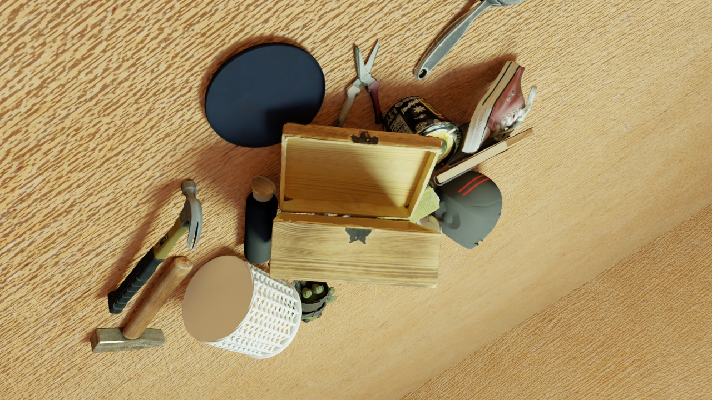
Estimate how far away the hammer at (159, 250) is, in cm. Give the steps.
Edge pixels: (195, 184), (110, 312)
True size across the view: about 28.3 cm
Apparent size = sqrt((195 - 110)^2 + (312 - 184)^2) = 154 px
Focal length: about 510 px
Depth = focal length * true size / apparent size = 510 * 28.3 / 154 = 93.7 cm
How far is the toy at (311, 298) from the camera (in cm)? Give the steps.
Edge pixels: (295, 290), (334, 290)
True size across the view: about 10.4 cm
Apparent size = 334 - 295 = 39 px
Depth = focal length * true size / apparent size = 510 * 10.4 / 39 = 136.0 cm
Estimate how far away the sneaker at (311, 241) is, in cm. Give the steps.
Edge pixels: (271, 245), (365, 245)
True size across the view: about 21.3 cm
Apparent size = 365 - 271 = 94 px
Depth = focal length * true size / apparent size = 510 * 21.3 / 94 = 115.6 cm
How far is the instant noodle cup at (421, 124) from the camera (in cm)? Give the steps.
Edge pixels: (392, 105), (454, 154)
True size across the view: about 15.4 cm
Apparent size = sqrt((454 - 392)^2 + (154 - 105)^2) = 79 px
Depth = focal length * true size / apparent size = 510 * 15.4 / 79 = 99.4 cm
